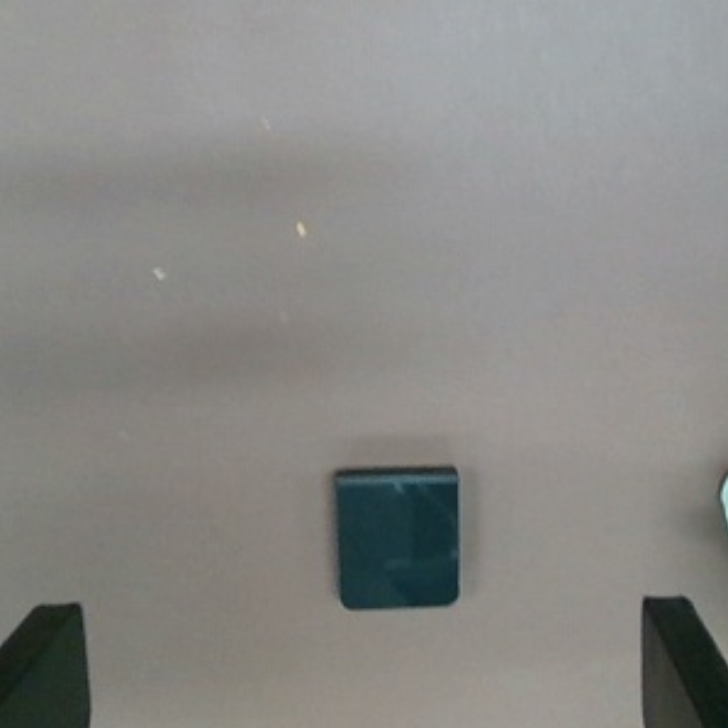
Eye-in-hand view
The phone at pixel (398, 536) less wide than 2 inches?
no
Give the depth of the phone at pixel (398, 536) relative to the camera. (Unit: inches) Just the number.
21
